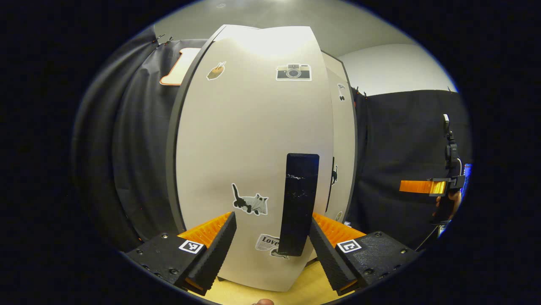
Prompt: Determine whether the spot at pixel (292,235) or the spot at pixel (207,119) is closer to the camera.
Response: the spot at pixel (292,235)

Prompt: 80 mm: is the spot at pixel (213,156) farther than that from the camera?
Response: yes

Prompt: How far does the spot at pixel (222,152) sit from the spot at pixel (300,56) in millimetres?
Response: approximately 191 mm

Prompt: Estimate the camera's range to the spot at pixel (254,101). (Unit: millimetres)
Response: approximately 157 mm

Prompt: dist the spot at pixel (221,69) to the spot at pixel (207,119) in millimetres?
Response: approximately 104 mm

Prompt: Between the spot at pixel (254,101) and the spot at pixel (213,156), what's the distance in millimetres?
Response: approximately 97 mm

